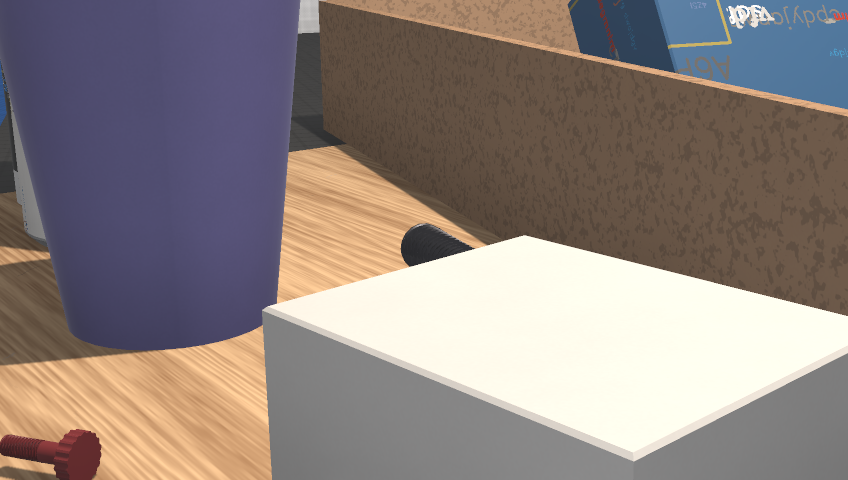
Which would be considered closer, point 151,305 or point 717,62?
point 151,305

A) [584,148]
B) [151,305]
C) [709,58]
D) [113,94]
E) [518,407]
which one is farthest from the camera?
[709,58]

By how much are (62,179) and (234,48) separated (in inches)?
2.37

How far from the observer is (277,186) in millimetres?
338

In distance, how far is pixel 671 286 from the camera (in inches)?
8.95

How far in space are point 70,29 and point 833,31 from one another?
269 millimetres

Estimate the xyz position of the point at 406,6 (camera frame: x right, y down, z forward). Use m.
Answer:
(-0.010, -0.137, 0.670)

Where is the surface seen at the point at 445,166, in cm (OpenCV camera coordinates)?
(0.9, -3.1, 48.7)

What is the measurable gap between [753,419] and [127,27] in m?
0.191

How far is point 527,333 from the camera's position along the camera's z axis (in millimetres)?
203

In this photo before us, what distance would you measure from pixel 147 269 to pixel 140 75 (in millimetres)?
55

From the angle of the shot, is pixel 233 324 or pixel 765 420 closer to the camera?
pixel 765 420

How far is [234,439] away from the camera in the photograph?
27.0 centimetres

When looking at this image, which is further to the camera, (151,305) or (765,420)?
(151,305)

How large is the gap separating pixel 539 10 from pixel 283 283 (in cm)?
36.7

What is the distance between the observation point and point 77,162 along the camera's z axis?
0.309m

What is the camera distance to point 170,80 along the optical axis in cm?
30.0

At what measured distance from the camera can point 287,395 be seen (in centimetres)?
21.9

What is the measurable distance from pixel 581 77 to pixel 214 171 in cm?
12.1

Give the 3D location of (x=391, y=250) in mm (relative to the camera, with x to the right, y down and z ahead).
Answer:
(-12, 4, 424)

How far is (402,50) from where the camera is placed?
52.4cm

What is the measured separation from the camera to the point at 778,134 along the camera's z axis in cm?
26.9

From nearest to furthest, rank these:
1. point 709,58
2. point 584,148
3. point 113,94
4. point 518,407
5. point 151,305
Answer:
1. point 518,407
2. point 113,94
3. point 151,305
4. point 584,148
5. point 709,58
